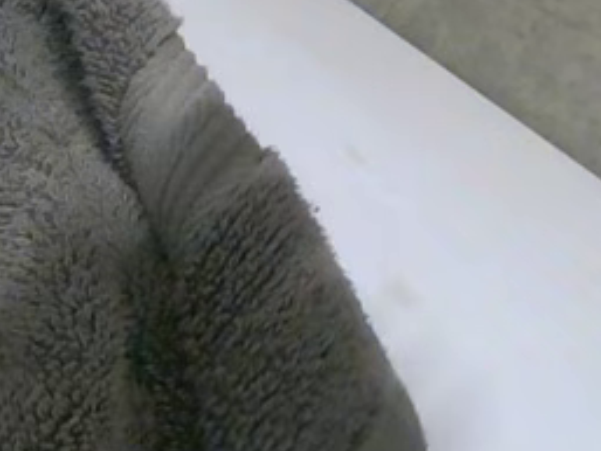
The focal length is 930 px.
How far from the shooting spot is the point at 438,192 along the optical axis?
1.761ft

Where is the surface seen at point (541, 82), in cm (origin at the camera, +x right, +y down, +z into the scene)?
(18.7, -11.1, 70.7)

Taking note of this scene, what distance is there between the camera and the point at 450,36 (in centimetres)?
73.1

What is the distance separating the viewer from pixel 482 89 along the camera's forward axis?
72.8cm

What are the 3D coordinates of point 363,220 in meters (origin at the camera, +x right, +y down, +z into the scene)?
(0.032, -0.003, 0.466)

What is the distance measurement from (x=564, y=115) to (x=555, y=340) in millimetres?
293

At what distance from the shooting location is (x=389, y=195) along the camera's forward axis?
50.3 cm

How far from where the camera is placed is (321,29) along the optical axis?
673mm

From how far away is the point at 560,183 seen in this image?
647mm

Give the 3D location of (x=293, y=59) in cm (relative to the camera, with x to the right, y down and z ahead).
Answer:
(-0.4, -10.9, 60.2)

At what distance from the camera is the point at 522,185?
60.6cm

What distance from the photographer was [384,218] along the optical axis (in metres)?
0.477

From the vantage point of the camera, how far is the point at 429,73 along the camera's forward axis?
0.708 m
